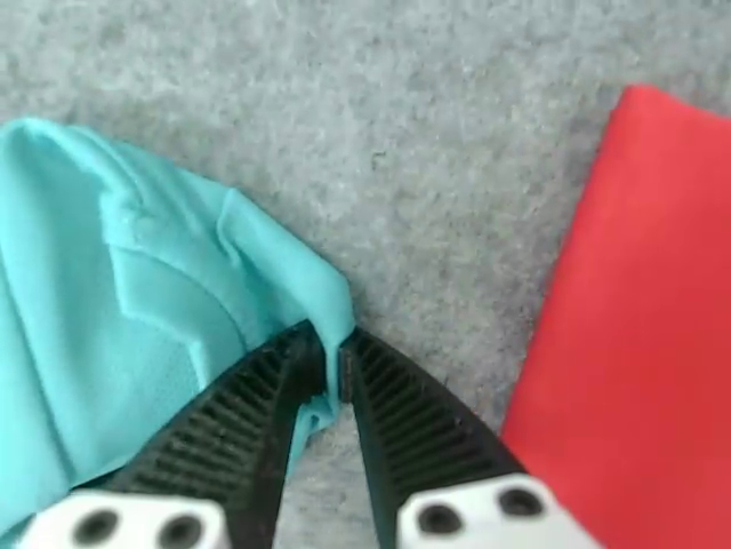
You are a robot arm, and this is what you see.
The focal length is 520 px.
The distance from the camera to point column 184, row 87 is 0.108 metres.
Point column 431, row 253 appears at a camera distance of 0.117 metres.
Seen from the camera, point column 38, row 240 lies at a depth of 0.100 metres.
The Euclidean distance from point column 173, row 327 to point column 184, row 87 measures 0.050 metres.
From the viewpoint of this photo, point column 173, row 327 is 0.105 metres away.
